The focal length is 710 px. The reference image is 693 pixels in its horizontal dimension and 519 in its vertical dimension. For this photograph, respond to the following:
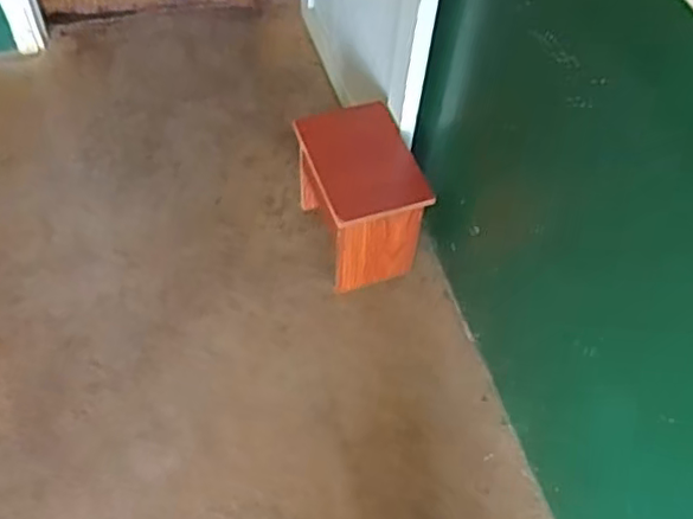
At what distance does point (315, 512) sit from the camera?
4.454 feet

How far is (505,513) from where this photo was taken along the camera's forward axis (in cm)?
132.3

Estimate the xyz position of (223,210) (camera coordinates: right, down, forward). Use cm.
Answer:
(-30.4, -12.1, 175.1)

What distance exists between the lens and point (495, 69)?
4.220 feet

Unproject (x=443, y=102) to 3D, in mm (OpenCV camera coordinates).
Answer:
(206, -333, 1513)

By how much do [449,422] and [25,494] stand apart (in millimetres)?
826

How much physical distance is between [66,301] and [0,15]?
2.826 ft

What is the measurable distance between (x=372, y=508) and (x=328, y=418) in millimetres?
200

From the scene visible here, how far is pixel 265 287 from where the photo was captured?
1.58m

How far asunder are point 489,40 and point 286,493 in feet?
3.05

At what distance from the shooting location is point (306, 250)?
5.400 feet

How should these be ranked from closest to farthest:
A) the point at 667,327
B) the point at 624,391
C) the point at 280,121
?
the point at 667,327 < the point at 624,391 < the point at 280,121

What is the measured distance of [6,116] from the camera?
74.25 inches

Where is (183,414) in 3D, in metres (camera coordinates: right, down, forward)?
(-0.329, 0.311, 1.429)

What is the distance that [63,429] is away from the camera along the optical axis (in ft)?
4.62

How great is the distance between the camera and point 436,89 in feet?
4.95

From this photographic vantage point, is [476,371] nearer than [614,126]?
No

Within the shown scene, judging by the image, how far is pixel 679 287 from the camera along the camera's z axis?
887 mm

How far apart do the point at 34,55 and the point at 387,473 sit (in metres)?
1.50

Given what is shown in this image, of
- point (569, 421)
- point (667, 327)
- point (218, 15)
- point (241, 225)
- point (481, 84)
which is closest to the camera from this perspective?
point (667, 327)

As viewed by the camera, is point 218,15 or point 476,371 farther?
point 218,15

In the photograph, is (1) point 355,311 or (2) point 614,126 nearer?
(2) point 614,126

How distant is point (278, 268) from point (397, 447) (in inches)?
18.85
